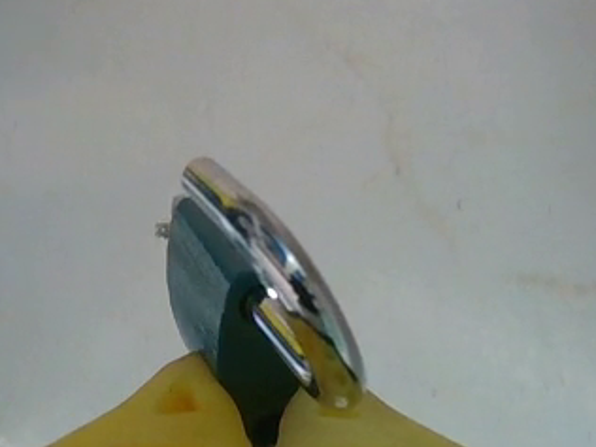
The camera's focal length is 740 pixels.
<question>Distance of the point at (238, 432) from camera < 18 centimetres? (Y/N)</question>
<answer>Y.</answer>
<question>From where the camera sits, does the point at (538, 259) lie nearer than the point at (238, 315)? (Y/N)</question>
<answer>N.</answer>
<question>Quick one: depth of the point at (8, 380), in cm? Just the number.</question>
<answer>32.2</answer>
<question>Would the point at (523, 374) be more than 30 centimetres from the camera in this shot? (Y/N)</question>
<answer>N.</answer>
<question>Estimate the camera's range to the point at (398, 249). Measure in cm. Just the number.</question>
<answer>17.8</answer>
